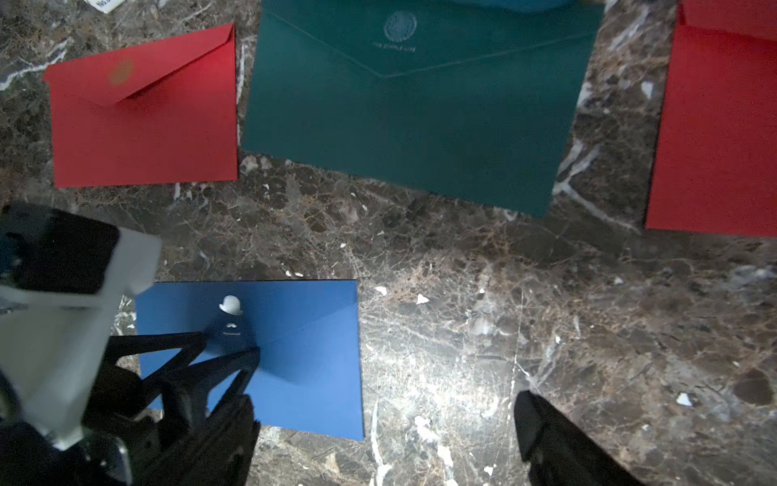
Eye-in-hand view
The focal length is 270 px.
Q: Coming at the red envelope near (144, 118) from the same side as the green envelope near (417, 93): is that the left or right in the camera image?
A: Right
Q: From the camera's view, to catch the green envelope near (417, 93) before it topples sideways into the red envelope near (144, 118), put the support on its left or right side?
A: Left
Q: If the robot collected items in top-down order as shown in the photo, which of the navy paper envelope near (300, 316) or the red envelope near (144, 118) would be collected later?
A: The navy paper envelope
